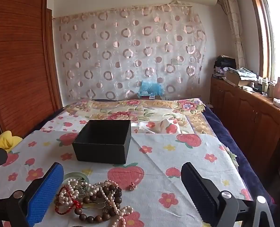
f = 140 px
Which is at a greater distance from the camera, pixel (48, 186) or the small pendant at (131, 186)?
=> small pendant at (131, 186)
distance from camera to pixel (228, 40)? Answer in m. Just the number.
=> 1.805
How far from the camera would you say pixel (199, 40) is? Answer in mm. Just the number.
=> 1852
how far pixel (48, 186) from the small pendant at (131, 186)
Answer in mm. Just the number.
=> 212
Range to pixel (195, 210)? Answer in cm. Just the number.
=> 20.0
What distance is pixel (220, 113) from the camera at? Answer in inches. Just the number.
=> 71.6
